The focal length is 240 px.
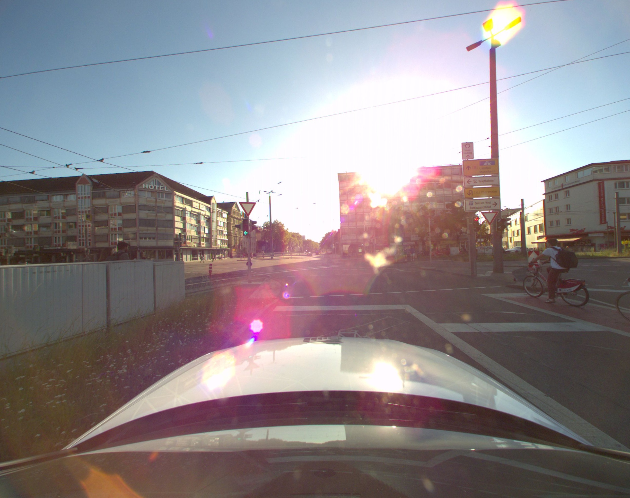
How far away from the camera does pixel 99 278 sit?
12.6 feet

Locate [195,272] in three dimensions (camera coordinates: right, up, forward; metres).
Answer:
(-3.27, -0.66, 6.21)

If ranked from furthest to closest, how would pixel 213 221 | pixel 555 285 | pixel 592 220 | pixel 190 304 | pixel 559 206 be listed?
pixel 213 221 → pixel 559 206 → pixel 592 220 → pixel 555 285 → pixel 190 304

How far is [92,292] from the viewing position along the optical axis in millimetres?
3697

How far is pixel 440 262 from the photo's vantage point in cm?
2204

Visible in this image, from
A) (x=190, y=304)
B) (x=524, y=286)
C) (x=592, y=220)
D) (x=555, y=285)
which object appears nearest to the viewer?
(x=190, y=304)

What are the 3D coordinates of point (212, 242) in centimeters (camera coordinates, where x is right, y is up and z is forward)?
(-3226, 145, 7079)

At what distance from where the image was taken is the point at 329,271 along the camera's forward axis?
17.0 m

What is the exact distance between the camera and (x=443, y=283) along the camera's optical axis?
33.2ft

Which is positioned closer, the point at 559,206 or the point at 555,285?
the point at 555,285

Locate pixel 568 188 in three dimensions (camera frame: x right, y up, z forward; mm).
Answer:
(50463, 11774, 47728)

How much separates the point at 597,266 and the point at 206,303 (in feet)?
78.1

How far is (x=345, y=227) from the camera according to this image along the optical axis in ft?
181

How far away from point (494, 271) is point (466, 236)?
43.7 m

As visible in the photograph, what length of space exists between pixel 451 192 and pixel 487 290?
52.0m

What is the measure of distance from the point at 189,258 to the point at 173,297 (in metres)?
62.5

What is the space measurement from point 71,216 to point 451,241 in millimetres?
82681

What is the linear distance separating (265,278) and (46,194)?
2698 inches

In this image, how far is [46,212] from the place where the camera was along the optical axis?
52212 mm

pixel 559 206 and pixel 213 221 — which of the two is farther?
pixel 213 221

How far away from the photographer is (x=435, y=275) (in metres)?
13.0

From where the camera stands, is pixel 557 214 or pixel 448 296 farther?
pixel 557 214

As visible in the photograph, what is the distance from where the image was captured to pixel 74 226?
174ft
